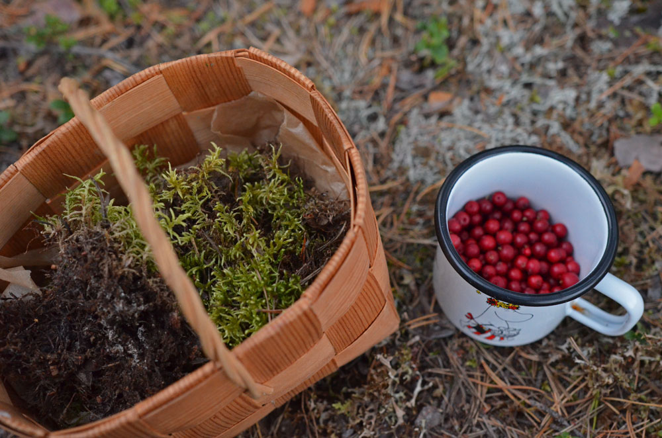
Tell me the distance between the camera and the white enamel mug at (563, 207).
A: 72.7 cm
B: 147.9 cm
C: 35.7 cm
C

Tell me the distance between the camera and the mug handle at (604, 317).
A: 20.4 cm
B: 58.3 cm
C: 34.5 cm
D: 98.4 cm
C

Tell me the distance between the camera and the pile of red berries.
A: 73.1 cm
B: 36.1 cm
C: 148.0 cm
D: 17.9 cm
B

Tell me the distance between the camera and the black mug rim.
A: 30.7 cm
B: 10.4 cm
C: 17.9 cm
A

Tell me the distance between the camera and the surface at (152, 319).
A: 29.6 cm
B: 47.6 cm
A

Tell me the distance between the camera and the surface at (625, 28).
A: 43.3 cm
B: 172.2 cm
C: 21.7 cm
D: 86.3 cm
A

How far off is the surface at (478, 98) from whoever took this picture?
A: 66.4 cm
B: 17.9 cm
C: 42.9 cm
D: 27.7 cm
C

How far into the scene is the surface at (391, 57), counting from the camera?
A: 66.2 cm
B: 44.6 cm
B

